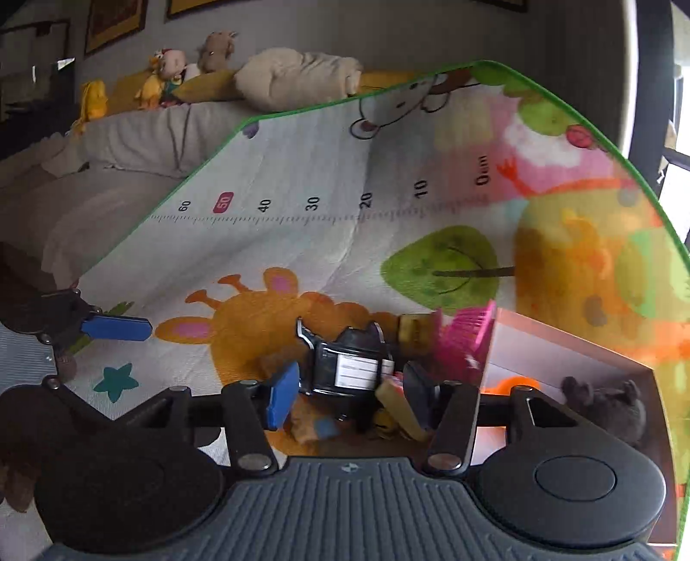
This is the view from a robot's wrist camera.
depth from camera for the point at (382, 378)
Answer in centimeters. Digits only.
25.5
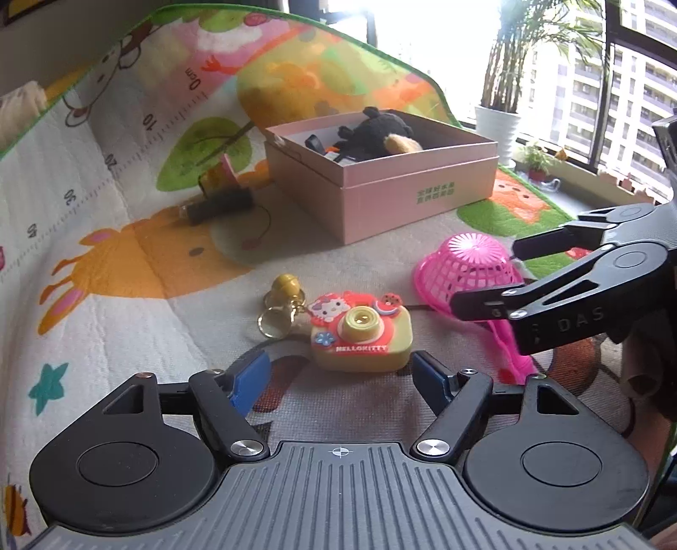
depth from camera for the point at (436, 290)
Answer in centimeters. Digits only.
19.7
